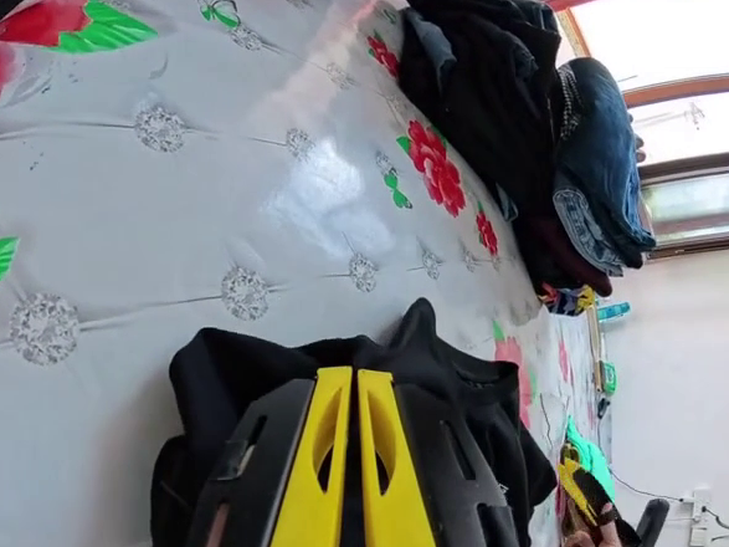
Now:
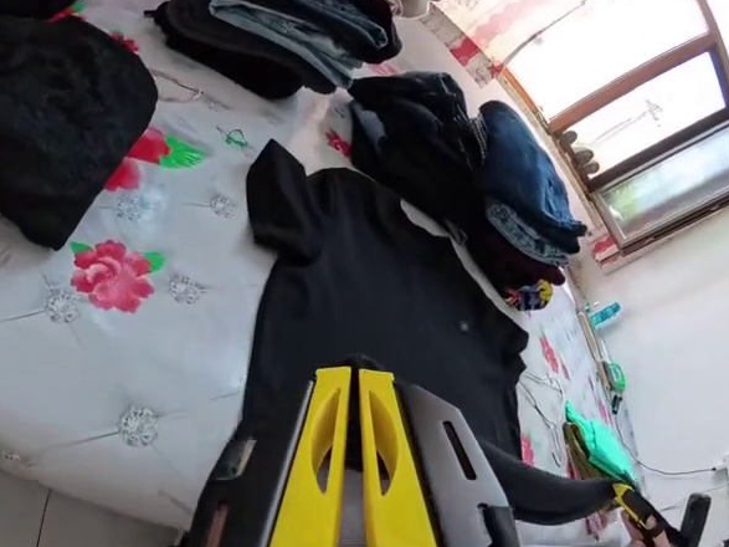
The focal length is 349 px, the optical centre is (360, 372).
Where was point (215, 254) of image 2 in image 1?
[124, 233]
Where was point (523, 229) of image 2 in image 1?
[588, 225]
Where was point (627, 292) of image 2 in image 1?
[640, 295]
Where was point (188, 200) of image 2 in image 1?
[93, 116]
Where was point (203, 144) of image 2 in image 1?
[157, 15]
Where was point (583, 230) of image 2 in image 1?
[650, 245]
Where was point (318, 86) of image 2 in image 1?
out of view
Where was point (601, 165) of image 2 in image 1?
[647, 157]
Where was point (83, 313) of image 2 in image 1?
out of view
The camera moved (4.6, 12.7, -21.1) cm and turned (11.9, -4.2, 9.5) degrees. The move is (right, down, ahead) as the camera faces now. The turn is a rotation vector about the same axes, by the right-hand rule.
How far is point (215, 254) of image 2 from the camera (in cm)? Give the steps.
Match in image 1: (124, 233)
Lens distortion: too large to triangulate
Estimated depth ~ 40.5 cm
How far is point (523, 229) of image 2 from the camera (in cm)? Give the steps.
Match in image 1: (588, 225)
Lens distortion: too large to triangulate
Estimated depth ~ 87.0 cm
